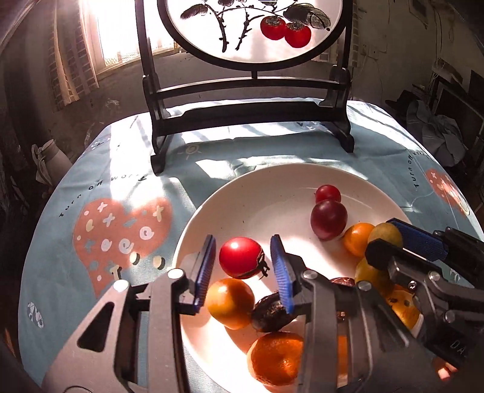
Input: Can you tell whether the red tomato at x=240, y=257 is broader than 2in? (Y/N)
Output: N
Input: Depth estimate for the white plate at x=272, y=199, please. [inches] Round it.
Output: Somewhere near 8in.
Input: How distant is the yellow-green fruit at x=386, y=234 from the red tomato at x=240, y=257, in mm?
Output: It's about 93mm.
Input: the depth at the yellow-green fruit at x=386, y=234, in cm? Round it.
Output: 9cm.
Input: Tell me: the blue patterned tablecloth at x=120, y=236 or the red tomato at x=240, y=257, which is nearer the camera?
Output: Going with the red tomato.
